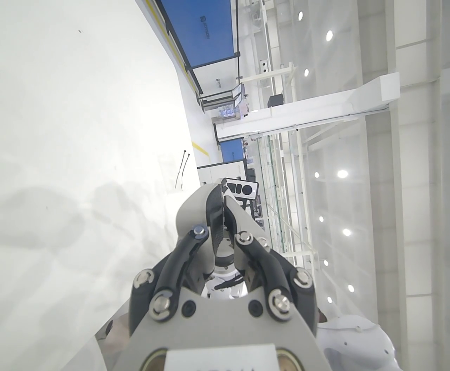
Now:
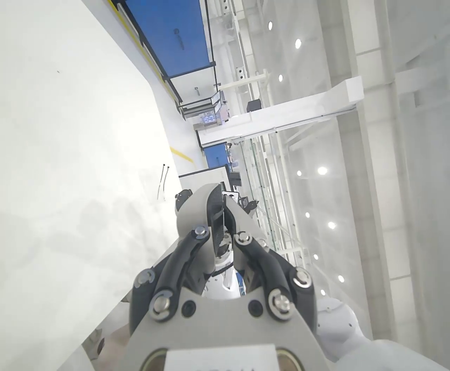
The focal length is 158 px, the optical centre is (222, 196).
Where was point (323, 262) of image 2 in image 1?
[333, 269]
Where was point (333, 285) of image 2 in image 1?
[341, 294]
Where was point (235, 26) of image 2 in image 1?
[262, 16]
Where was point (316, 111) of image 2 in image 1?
[343, 109]
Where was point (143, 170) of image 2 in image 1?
[163, 156]
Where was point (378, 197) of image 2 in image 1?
[403, 207]
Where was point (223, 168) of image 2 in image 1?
[241, 162]
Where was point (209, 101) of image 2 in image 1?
[230, 94]
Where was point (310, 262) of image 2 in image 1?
[319, 268]
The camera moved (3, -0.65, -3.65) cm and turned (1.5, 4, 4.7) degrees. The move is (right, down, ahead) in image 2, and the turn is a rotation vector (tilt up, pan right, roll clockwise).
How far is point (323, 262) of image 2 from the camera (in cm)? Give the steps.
Same point in image 1: (333, 269)
Lens distortion: small
With the camera's turn undone = (333, 269) rotated by (-1.5, -4, -4.7) degrees = (324, 262)
Shift in x = 324 − 323 = 1 px, too small to triangulate
Depth by eye ≈ 412.5 cm
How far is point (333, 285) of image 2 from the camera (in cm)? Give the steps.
Same point in image 1: (341, 294)
Lens distortion: small
With the camera's turn undone = (341, 294) rotated by (-1.5, -4, -4.7) degrees = (334, 285)
Shift in x = 334 − 333 = 1 px, too small to triangulate
Depth by eye ≈ 394.8 cm
